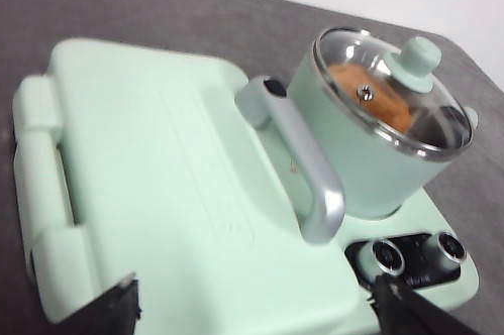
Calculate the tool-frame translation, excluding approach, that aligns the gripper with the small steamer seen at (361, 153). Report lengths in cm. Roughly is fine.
8 to the right, 3 down
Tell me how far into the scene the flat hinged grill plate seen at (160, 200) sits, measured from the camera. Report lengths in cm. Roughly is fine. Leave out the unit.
28
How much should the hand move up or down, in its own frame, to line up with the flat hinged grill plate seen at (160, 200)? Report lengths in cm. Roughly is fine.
4 down
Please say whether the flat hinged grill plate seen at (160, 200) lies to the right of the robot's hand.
No.
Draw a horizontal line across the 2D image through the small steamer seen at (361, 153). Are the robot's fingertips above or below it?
Below.
